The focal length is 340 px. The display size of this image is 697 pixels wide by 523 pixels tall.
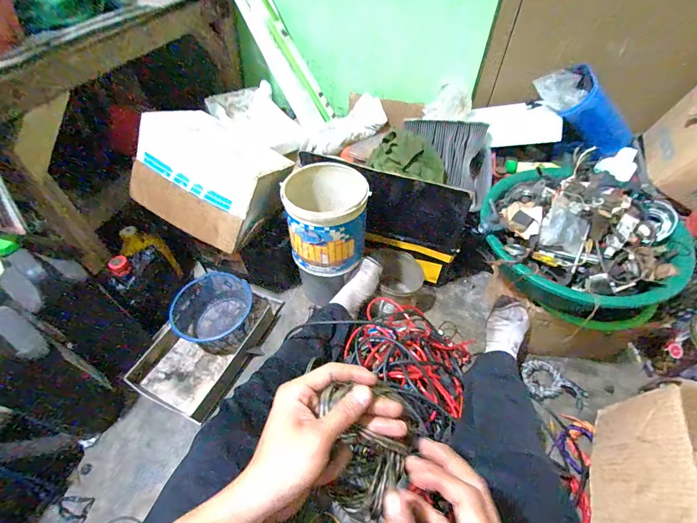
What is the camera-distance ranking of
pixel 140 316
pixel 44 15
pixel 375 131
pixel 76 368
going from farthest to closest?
pixel 375 131 > pixel 140 316 > pixel 76 368 > pixel 44 15

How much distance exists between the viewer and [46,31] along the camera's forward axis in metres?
0.545

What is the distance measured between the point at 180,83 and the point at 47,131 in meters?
0.356

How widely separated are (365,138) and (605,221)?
0.626m

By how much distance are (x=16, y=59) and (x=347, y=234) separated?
1.957ft

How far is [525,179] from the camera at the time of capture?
28.56 inches

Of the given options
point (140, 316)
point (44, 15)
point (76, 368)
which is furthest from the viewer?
point (140, 316)

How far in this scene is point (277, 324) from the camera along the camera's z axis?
0.910m

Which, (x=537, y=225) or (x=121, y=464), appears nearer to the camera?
(x=537, y=225)

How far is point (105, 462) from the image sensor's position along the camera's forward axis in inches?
27.03

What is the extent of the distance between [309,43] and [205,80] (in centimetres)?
30.9

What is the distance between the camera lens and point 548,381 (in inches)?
30.31

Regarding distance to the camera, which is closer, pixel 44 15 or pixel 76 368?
pixel 44 15

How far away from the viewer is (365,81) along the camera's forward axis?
991 millimetres

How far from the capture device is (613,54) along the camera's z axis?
2.650 feet

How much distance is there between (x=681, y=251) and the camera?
1.994 feet

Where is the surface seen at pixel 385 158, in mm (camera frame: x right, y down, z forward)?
(91, -256, 838)

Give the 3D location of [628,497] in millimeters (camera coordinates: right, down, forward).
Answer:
(456, 384, 548)

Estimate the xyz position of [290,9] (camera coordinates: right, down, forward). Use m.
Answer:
(-0.156, -0.675, 0.902)

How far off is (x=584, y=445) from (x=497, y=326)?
28.5cm

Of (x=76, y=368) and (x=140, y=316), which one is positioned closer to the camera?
(x=76, y=368)

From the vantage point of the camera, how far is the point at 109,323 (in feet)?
2.419

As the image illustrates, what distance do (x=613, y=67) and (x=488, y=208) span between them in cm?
51.8
